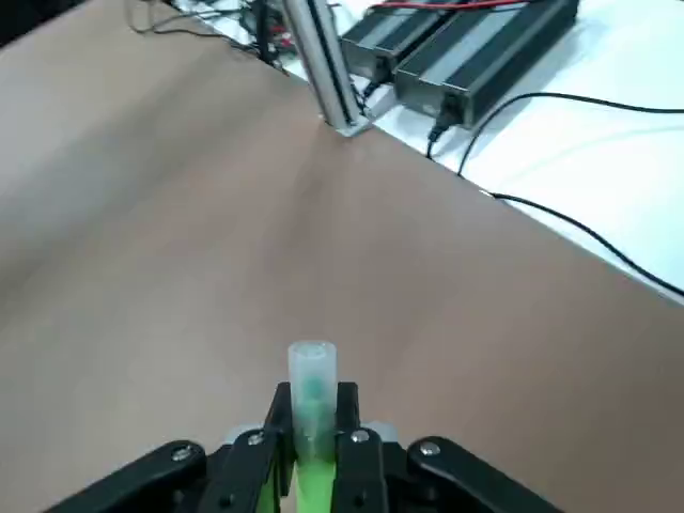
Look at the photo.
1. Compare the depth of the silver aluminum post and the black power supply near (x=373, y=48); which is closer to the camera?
the silver aluminum post
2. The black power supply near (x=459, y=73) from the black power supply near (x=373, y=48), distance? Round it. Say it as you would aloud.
fifteen centimetres
